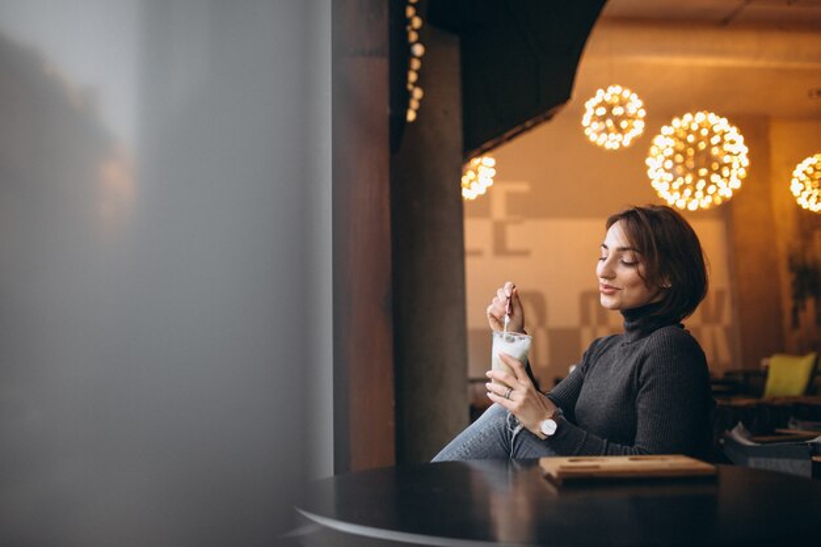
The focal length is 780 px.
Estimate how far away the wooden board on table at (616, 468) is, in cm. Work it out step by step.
Endpoints: (540, 470), (714, 466)
Actual size ≈ 23.7 cm
Apparent size = √((714 − 540)² + (470 − 466)²) = 174 px
Distance from the camera = focal length × actual size ÷ apparent size = 780 × 23.7 ÷ 174 = 106.2 cm
